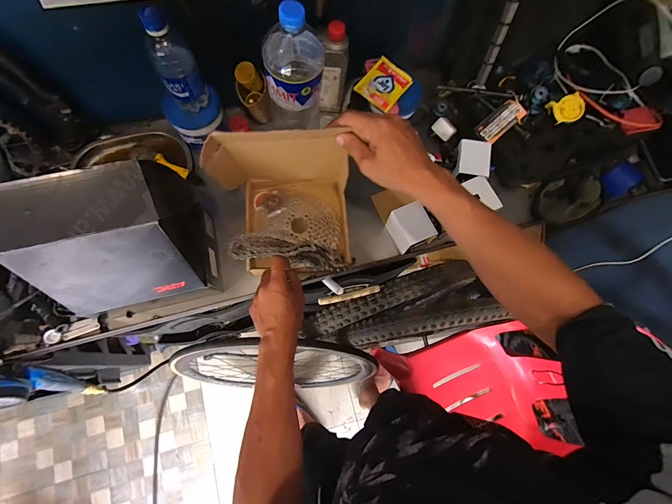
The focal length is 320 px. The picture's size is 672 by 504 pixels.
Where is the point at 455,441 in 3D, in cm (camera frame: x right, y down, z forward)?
(13.8, 21.9, 36.1)

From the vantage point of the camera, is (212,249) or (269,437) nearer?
(269,437)

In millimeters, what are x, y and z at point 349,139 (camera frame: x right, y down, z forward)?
(18, -148, 416)

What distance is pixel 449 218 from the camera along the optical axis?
0.391 metres

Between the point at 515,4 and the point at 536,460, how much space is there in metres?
0.669

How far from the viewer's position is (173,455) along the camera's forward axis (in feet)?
4.103

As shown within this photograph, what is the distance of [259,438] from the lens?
0.384 meters

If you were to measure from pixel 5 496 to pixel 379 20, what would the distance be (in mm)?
1996

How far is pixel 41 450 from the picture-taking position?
122.7 cm

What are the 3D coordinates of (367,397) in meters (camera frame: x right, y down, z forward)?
(0.124, 0.576, 1.241)

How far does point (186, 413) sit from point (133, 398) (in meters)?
0.227

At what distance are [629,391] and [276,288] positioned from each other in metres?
0.413

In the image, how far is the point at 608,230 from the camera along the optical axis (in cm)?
87.9

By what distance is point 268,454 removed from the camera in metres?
0.374

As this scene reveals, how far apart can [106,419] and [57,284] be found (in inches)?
46.94

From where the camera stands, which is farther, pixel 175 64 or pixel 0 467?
pixel 0 467

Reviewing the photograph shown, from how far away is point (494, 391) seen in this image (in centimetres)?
100.5

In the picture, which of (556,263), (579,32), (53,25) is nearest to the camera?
(556,263)

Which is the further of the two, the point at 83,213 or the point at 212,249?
the point at 212,249

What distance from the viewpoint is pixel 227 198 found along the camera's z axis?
659 millimetres

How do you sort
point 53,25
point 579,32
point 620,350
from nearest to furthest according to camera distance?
point 620,350 → point 53,25 → point 579,32

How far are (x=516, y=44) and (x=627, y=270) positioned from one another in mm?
638

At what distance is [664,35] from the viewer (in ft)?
2.025
